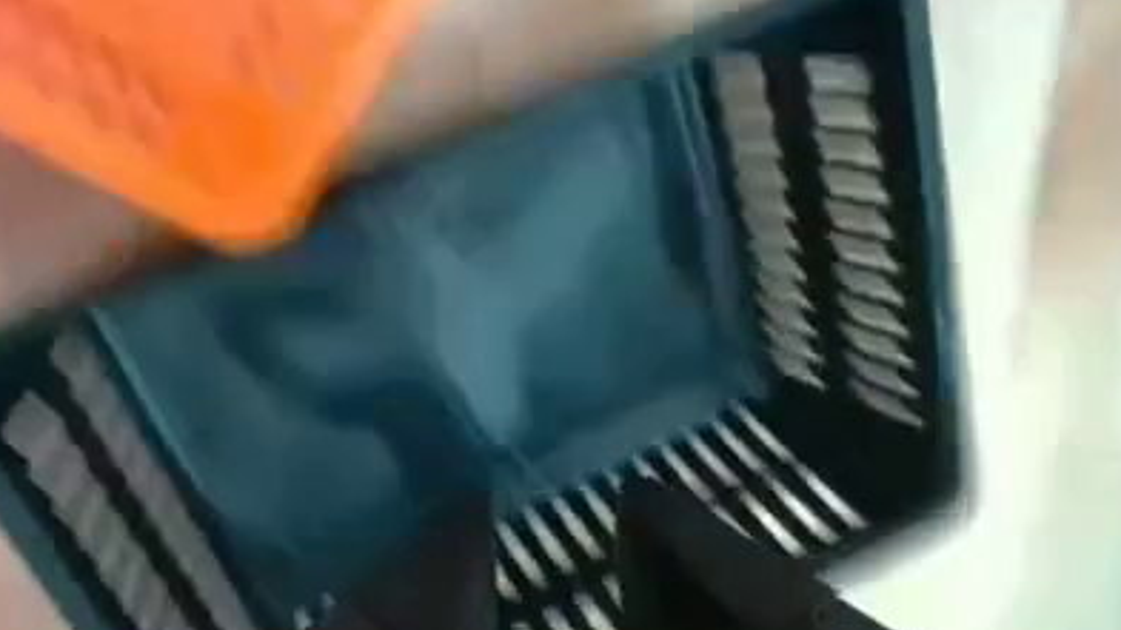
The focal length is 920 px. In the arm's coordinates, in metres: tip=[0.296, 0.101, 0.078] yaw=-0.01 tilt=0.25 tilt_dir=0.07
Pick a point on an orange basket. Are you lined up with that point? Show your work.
Orange basket: pixel (164, 41)
Going straight down, the gripper lands at: (400, 315)
Offset right in the image ≈ -0.043 m
Offset up in the image ≈ 0.055 m
Image right, in the arm's axes = (cos(yaw), sin(yaw)) = (cos(-0.01), sin(-0.01)) = (1.000, -0.010)
Image up, in the arm's axes = (-sin(yaw), cos(yaw)) = (0.010, 1.000)
Move = offset right × image right + offset up × image up = -0.043 × (1.000, -0.010) + 0.055 × (0.010, 1.000) = (-0.042, 0.055) m
Target = tip + move = (0.296, 0.101) + (-0.042, 0.055) = (0.254, 0.156) m
Distance to move = √((-0.042)² + 0.055²) = 0.069 m
Lined up (within 0.02 m)? 0.069 ≥ 0.02, so no
